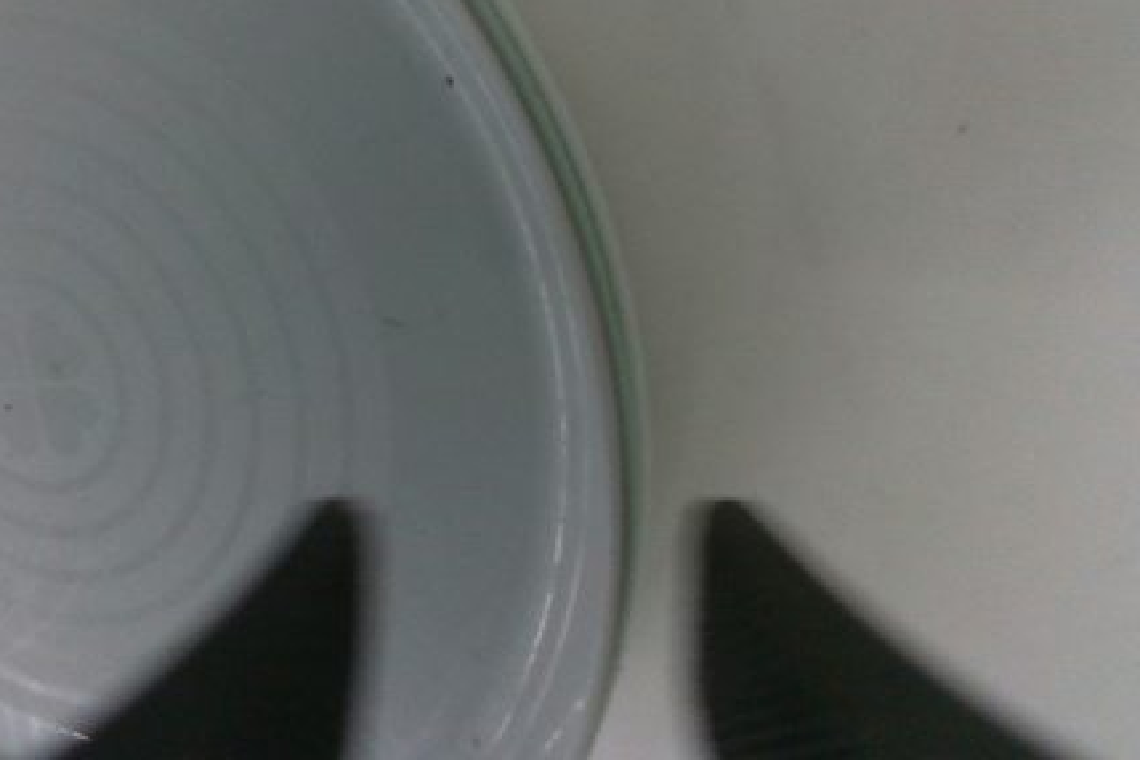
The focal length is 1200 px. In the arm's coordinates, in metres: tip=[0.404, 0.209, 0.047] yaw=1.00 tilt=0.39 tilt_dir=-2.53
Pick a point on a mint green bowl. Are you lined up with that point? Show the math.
Mint green bowl: pixel (599, 309)
Where the gripper would land: (612, 481)
Gap right in the image ≈ -0.002 m
Gap up in the image ≈ 0.023 m
Image right, in the arm's axes = (cos(yaw), sin(yaw)) = (cos(1.00), sin(1.00)) = (0.540, 0.841)
Image up, in the arm's axes = (-sin(yaw), cos(yaw)) = (-0.841, 0.540)
Move = gap right × image right + gap up × image up = -0.002 × (0.540, 0.841) + 0.023 × (-0.841, 0.540) = (-0.020, 0.011) m
Target = tip + move = (0.404, 0.209) + (-0.020, 0.011) = (0.384, 0.220) m
Distance to move = √((-0.020)² + 0.011²) = 0.023 m
Lined up (within 0.02 m)? 0.023 ≥ 0.02, so no
